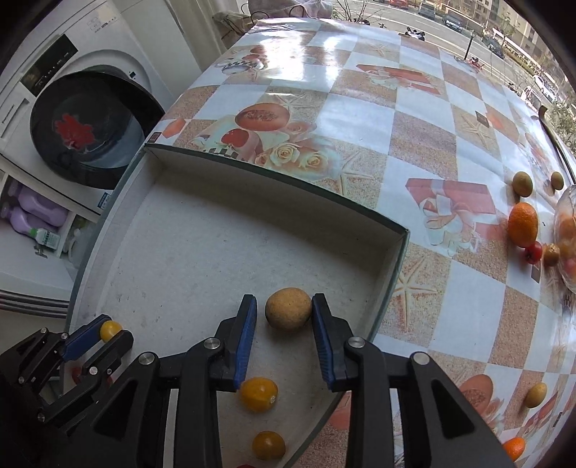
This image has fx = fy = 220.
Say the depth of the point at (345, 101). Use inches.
Along the camera's viewing axis, the point at (345, 101) is 6.8 inches out.

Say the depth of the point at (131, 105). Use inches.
Along the camera's viewing axis, the point at (131, 105) is 12.7 inches out.

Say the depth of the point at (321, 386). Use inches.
Along the camera's viewing axis, the point at (321, 386) is 4.5 inches out.

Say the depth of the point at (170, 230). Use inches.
Along the camera's viewing axis, the point at (170, 230) is 6.2 inches out.

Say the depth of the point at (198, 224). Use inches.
Along the camera's viewing axis, the point at (198, 224) is 6.1 inches out.

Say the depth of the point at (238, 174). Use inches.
Along the camera's viewing axis, the point at (238, 174) is 5.3 inches out.

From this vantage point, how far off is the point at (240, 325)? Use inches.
Seen from the camera, the point at (240, 325) lies at a depth of 3.5 inches.

